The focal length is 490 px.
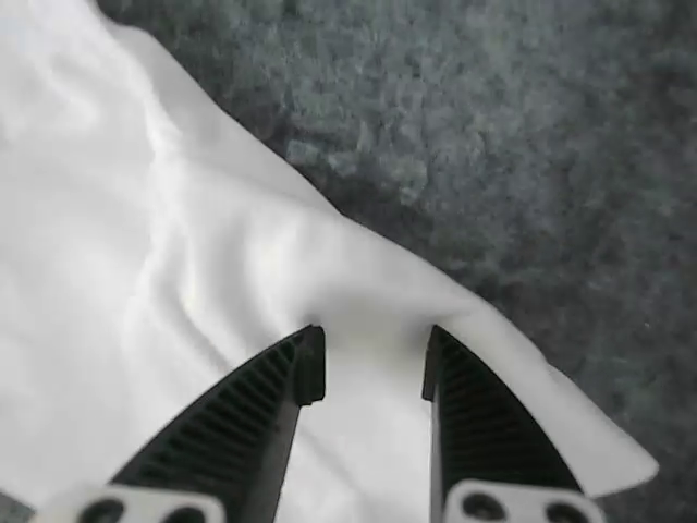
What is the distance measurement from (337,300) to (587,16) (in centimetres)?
9.9

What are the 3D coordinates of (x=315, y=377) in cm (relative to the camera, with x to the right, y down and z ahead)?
(-1.1, 2.9, 12.2)

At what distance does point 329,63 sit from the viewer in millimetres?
129

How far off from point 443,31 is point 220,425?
0.108 m

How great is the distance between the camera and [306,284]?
134mm

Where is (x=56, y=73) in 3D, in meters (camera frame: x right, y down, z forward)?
(-0.078, -0.049, 0.127)

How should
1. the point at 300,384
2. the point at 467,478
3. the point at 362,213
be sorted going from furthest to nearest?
the point at 362,213
the point at 300,384
the point at 467,478

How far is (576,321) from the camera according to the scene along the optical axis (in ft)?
0.497

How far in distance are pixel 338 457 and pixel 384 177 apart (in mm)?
92

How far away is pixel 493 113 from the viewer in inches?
5.26

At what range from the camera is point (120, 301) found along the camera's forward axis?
0.474ft

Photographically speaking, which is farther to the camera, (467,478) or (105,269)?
(105,269)

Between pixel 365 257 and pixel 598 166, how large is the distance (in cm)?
7.1

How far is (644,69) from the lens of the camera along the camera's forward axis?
13.2 cm

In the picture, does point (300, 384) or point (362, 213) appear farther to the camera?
point (362, 213)

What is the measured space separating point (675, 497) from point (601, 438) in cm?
5.9

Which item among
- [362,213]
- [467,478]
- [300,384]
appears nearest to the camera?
[467,478]

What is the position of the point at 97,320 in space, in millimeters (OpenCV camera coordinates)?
(-77, 17, 146)

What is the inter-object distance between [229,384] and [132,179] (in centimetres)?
6.7

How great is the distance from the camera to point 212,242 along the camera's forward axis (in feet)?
0.437

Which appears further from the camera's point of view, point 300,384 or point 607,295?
point 607,295

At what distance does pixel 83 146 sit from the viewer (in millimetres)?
132

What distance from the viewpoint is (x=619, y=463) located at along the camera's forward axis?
0.474 feet
